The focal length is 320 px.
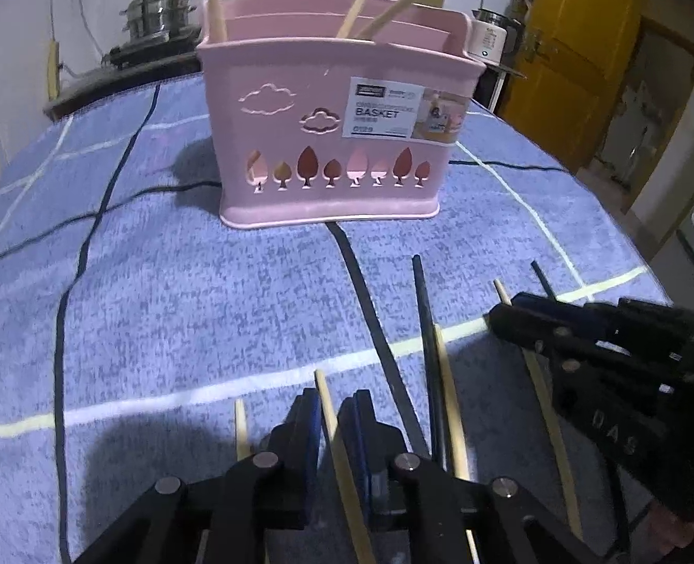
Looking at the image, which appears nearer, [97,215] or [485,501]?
[485,501]

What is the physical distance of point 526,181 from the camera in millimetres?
270

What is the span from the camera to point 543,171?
297 millimetres

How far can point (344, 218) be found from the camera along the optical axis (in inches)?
7.51

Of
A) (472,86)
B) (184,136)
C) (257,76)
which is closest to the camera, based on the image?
(257,76)

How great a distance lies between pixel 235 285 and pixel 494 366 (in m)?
0.134

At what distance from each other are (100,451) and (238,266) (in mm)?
115

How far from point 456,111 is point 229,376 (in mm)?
176

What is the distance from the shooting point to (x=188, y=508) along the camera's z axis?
0.055m

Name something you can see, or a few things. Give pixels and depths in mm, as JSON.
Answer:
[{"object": "pale chopstick", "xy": [342, 467], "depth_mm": 105}, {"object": "pink basket", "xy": [337, 162], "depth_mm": 168}]

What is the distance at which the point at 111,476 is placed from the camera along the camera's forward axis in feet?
0.278

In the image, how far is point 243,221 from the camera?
0.590 ft

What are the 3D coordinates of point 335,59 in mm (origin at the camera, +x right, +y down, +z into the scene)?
(-4, -102, 120)

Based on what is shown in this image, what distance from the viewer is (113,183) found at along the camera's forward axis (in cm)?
20.4

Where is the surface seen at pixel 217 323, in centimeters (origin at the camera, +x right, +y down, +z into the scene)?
(-6.0, 1.8, 13.8)

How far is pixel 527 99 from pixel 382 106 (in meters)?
1.508

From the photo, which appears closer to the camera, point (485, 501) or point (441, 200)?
point (485, 501)

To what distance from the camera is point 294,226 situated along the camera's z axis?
183mm
